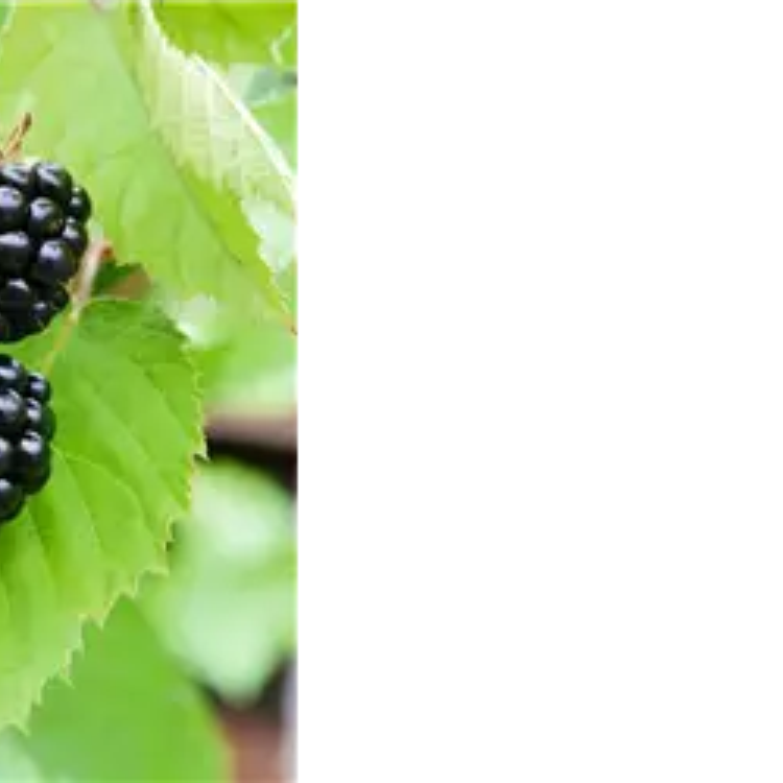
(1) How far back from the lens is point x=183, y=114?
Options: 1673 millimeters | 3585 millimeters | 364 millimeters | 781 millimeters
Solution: 364 millimeters
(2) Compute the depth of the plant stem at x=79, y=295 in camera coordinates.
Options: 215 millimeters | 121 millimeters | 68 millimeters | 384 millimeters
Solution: 384 millimeters
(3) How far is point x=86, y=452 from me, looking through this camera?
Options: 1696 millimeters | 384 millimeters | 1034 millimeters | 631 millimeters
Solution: 384 millimeters
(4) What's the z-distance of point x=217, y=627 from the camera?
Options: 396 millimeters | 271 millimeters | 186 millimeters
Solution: 396 millimeters
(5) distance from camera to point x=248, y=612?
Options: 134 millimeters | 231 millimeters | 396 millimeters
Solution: 396 millimeters
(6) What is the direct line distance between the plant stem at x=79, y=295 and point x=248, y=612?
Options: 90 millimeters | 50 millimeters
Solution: 50 millimeters
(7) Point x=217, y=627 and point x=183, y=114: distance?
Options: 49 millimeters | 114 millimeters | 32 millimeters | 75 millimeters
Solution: 75 millimeters
